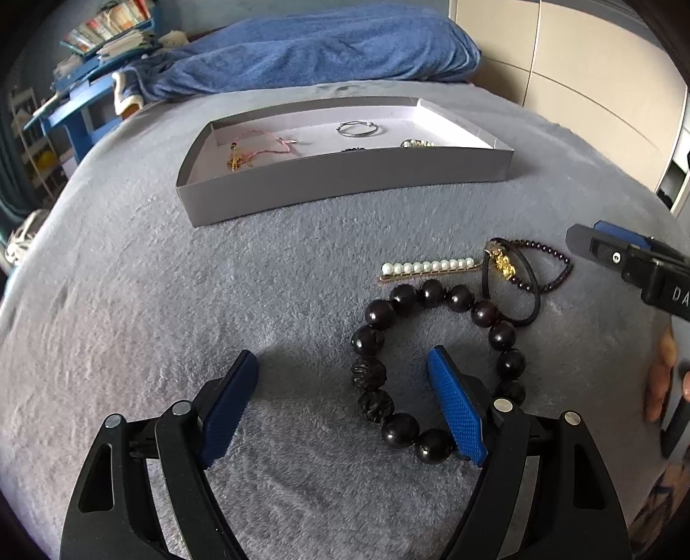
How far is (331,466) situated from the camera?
8.2 cm

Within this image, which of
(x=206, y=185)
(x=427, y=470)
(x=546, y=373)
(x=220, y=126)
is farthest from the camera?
(x=220, y=126)

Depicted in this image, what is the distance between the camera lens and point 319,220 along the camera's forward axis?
17.4 centimetres

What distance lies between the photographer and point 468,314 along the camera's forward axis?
12.5 centimetres

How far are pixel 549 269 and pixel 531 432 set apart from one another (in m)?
0.135

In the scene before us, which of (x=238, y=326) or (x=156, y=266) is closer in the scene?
(x=238, y=326)

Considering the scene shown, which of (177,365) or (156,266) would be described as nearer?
(177,365)

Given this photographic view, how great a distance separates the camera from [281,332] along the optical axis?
12.1 cm

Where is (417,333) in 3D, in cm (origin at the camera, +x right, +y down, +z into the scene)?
(3.4, 2.5, 12.0)

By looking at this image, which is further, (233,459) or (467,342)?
(467,342)

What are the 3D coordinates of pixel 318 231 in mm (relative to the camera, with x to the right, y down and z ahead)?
(-16, -30, 166)

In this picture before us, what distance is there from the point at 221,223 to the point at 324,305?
10.5 cm

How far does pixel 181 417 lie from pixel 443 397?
91 mm

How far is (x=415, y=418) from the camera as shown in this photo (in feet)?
0.308

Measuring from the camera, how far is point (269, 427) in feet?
0.300

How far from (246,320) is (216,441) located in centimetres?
6.9

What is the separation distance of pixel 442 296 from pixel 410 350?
31mm

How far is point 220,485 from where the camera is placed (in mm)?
72

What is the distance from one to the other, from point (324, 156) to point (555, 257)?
0.184 metres

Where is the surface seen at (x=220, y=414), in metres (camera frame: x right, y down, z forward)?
(-0.040, 0.043, 0.070)

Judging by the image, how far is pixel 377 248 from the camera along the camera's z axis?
0.157 metres

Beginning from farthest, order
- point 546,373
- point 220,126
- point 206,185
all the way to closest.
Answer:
point 220,126 > point 206,185 > point 546,373

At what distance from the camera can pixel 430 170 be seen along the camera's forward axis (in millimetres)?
193
